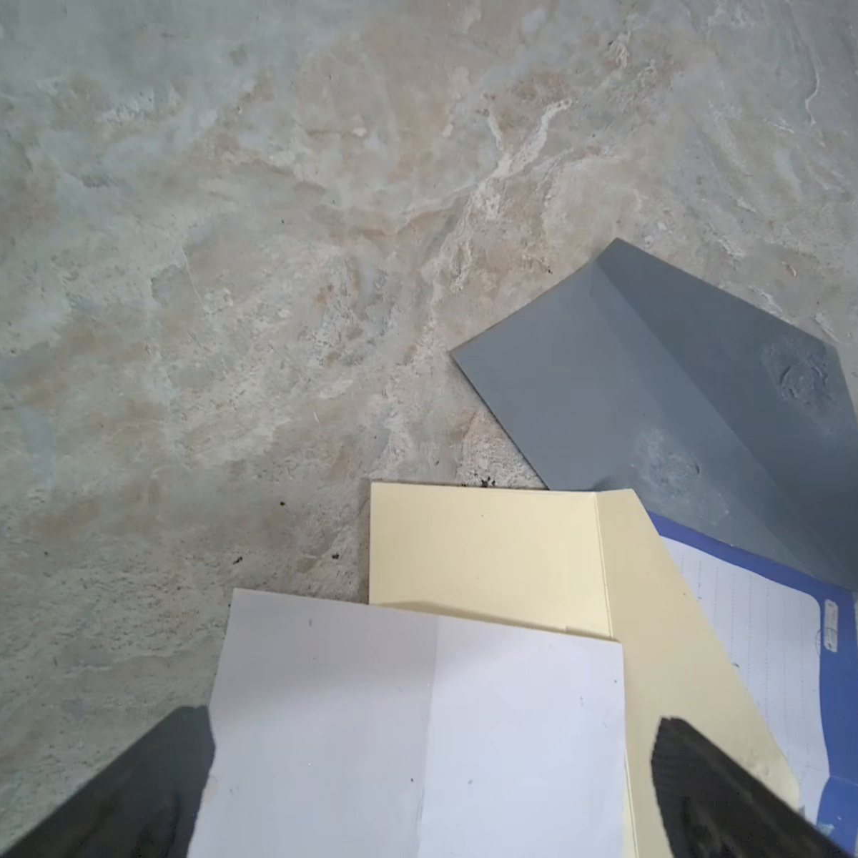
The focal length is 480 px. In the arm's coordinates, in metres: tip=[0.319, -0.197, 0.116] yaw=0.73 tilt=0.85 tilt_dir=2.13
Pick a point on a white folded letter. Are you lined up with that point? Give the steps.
White folded letter: pixel (415, 741)
Spot straight below the gripper: (377, 694)
Offset right in the image ≈ 0.016 m
Offset up in the image ≈ -0.017 m
Image right, in the arm's axes = (cos(yaw), sin(yaw)) = (cos(0.73), sin(0.73)) = (0.745, 0.667)
Image up, in the arm's axes = (-sin(yaw), cos(yaw)) = (-0.667, 0.745)
Move = offset right × image right + offset up × image up = 0.016 × (0.745, 0.667) + (-0.017) × (-0.667, 0.745) = (0.023, -0.002) m
New position = tip + move = (0.319, -0.197) + (0.023, -0.002) = (0.342, -0.199) m
Distance to move = √(0.023² + (-0.002)²) = 0.023 m
Lined up (within 0.02 m)? 0.023 ≥ 0.02, so no
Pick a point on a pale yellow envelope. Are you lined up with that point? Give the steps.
Pale yellow envelope: pixel (482, 548)
Spot straight below the gripper: (377, 694)
Offset right in the image ≈ 0.045 m
Offset up in the image ≈ 0.055 m
Image right, in the arm's axes = (cos(yaw), sin(yaw)) = (cos(0.73), sin(0.73)) = (0.745, 0.667)
Image up, in the arm's axes = (-sin(yaw), cos(yaw)) = (-0.667, 0.745)
Move = offset right × image right + offset up × image up = 0.045 × (0.745, 0.667) + 0.055 × (-0.667, 0.745) = (-0.003, 0.071) m
New position = tip + move = (0.319, -0.197) + (-0.003, 0.071) = (0.316, -0.126) m
Distance to move = √((-0.003)² + 0.071²) = 0.071 m
Lined up (within 0.02 m)? 0.071 ≥ 0.02, so no
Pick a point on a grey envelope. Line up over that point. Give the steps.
Grey envelope: pixel (661, 402)
Spot straight below the gripper: (377, 694)
Offset right in the image ≈ 0.151 m
Offset up in the image ≈ 0.134 m
Image right, in the arm's axes = (cos(yaw), sin(yaw)) = (cos(0.73), sin(0.73)) = (0.745, 0.667)
Image up, in the arm's axes = (-sin(yaw), cos(yaw)) = (-0.667, 0.745)
Move = offset right × image right + offset up × image up = 0.151 × (0.745, 0.667) + 0.134 × (-0.667, 0.745) = (0.023, 0.201) m
New position = tip + move = (0.319, -0.197) + (0.023, 0.201) = (0.342, 0.004) m
Distance to move = √(0.023² + 0.201²) = 0.202 m
Lined up before the move (within 0.02 m)? 0.202 ≥ 0.02, so no
